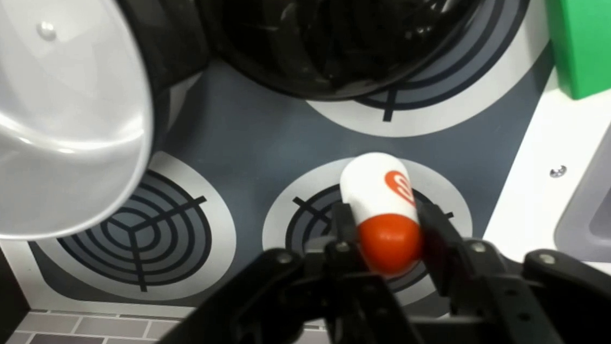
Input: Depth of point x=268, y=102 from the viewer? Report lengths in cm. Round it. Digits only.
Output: 18
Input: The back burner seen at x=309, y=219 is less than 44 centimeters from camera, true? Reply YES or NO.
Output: YES
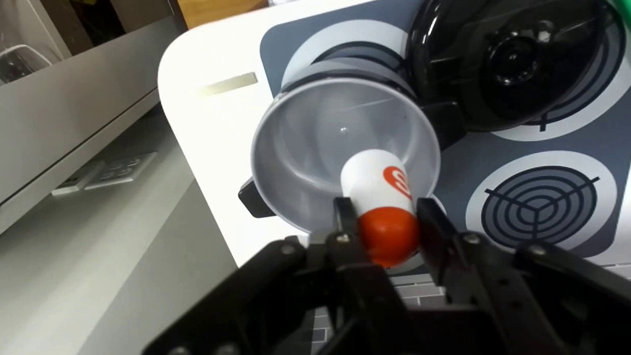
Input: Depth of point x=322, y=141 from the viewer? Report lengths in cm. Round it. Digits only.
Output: 31
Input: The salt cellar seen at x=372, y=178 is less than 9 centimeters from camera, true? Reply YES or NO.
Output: NO
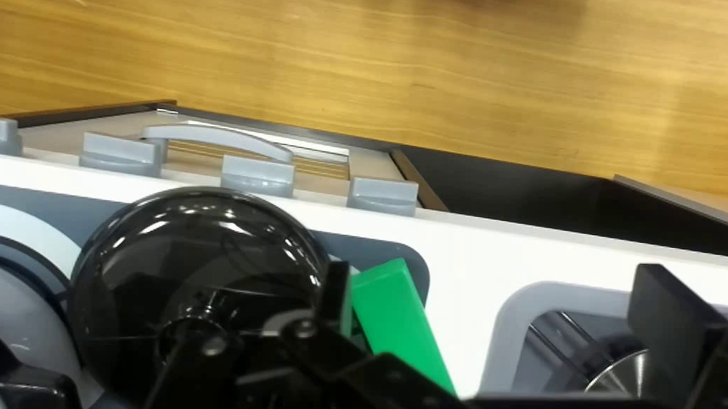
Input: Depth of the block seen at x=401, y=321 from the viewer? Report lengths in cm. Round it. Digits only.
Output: 23
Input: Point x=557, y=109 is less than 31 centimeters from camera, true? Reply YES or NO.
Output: NO
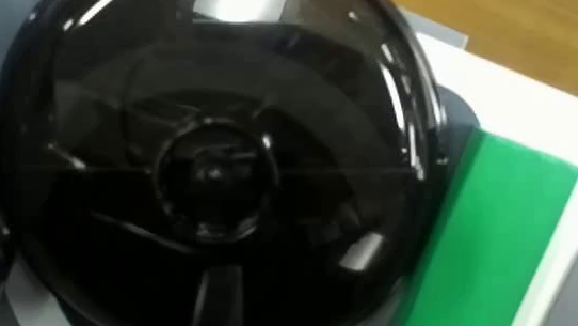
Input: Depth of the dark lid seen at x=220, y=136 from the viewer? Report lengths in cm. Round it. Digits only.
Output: 20
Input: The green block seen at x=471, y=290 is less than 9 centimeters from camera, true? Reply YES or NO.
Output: NO
